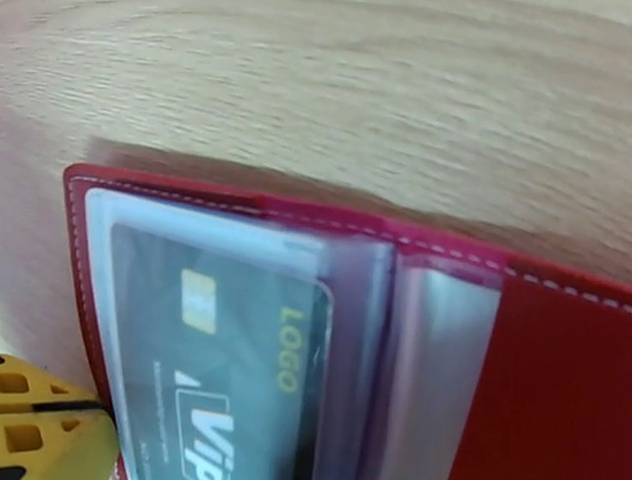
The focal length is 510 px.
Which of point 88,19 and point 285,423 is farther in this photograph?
point 88,19

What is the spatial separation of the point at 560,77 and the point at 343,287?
4.5 centimetres

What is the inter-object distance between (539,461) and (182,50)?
10.0 cm

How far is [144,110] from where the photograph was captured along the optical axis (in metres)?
0.105

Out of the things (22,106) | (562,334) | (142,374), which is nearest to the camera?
(562,334)

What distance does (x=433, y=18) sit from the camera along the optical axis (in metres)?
0.070

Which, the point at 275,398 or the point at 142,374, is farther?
the point at 142,374

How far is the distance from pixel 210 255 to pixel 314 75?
0.117ft

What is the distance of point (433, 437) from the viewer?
8.1 centimetres

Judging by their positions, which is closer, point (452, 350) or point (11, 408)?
point (452, 350)

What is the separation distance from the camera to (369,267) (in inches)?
3.05

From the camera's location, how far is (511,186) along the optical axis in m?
0.069

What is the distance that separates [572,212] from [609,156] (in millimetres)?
10

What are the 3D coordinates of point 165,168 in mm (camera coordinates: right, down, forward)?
(-32, -16, 104)

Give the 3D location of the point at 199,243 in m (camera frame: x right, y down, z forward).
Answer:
(-0.020, 0.000, 0.089)

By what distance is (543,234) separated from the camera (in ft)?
0.224

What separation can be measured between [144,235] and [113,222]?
1.0 centimetres

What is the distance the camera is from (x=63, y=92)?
0.120 metres

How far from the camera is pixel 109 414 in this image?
0.419 feet

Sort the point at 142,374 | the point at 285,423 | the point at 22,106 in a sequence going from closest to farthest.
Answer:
the point at 285,423
the point at 142,374
the point at 22,106

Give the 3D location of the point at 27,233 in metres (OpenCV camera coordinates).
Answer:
(-0.093, -0.004, 0.145)

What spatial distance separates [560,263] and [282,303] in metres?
0.044

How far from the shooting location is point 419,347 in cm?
7.9
